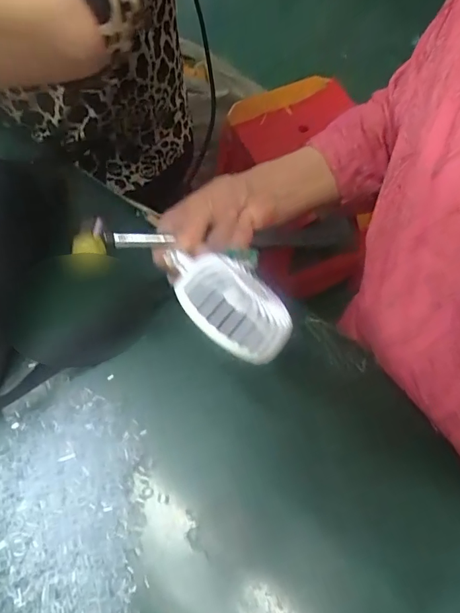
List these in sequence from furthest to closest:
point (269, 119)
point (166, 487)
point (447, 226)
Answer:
point (269, 119) > point (166, 487) > point (447, 226)

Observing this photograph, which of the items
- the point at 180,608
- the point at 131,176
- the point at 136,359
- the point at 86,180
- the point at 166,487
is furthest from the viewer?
the point at 131,176

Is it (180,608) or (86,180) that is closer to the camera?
(180,608)

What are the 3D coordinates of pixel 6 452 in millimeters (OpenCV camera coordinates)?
(-192, 126, 401)

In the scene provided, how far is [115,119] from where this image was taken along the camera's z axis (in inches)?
24.22

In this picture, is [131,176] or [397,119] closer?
[397,119]

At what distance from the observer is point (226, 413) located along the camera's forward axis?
0.429 metres

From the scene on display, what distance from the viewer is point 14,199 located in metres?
0.528

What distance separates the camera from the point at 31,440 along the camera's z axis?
404mm

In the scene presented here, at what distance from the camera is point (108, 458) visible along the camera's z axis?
39.4 centimetres

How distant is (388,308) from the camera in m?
0.377

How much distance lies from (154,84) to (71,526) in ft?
1.727

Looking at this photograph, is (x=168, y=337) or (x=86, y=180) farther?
(x=86, y=180)

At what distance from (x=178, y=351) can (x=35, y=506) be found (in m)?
0.180

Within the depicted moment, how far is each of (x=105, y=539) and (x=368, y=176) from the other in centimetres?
40.1

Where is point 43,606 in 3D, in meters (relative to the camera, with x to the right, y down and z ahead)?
(-0.137, 0.221, 0.342)

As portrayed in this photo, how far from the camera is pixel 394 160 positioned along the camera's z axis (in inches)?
14.11

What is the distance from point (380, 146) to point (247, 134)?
57.6 centimetres

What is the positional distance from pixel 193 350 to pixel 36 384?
15.0 centimetres

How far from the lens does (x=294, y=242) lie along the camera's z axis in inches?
22.24

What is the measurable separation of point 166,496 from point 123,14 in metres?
0.349

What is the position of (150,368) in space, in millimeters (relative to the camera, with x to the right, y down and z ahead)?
(-77, 60, 449)

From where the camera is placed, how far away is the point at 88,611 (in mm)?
341
